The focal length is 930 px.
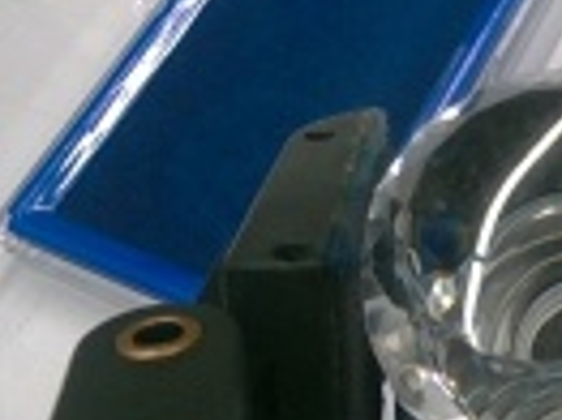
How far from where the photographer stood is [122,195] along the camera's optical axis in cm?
22.2

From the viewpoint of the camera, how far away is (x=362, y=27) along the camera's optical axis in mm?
228

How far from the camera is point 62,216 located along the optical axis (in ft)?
0.734

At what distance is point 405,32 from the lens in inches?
8.78

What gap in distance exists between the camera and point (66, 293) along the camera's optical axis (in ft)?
0.760

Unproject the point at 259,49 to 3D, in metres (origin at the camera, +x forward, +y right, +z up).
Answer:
(0.233, -0.004, 0.038)

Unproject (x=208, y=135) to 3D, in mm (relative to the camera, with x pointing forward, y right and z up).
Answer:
(225, -15, 17)

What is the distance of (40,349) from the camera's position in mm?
226

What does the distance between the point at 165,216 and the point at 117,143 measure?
2.4cm

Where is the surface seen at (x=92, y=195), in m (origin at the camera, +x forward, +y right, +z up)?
(0.225, -0.041, 0.003)

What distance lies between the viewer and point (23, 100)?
0.876 ft

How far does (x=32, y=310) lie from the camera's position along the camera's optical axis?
0.232m

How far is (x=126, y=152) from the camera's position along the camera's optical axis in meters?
0.228
